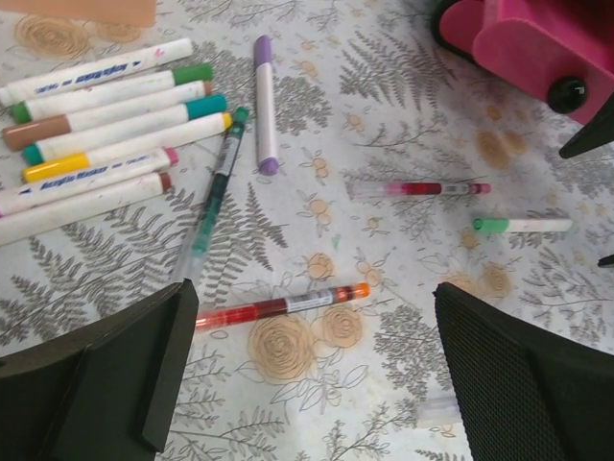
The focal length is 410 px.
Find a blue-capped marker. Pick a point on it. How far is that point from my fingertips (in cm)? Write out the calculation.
Where the fingertips would meet: pixel (313, 287), depth: about 14.9 cm
Blue-capped marker: pixel (56, 148), depth: about 21.7 cm
Ahead = object depth - fingertip depth = 21.7 - 14.9 = 6.8 cm
Right of the fingertips: about -13.8 cm
Down from the fingertips: about -6.5 cm
Straight-line distance = sqrt(ahead^2 + right^2 + down^2) = sqrt(6.8^2 + (-13.8)^2 + (-6.5)^2) = 16.7 cm
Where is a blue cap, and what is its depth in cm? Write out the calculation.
Location: (211, 105)
Opposite edges: (188, 110), (226, 101)
Size in the image = sqrt((226 - 188)^2 + (110 - 101)^2) = 39 px
Actual size: about 2.6 cm
Distance from the camera = focal length * actual size / size in the image = 410 * 2.6 / 39 = 27.3 cm
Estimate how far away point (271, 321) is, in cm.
23.7
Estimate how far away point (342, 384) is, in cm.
23.8
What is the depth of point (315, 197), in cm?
28.7
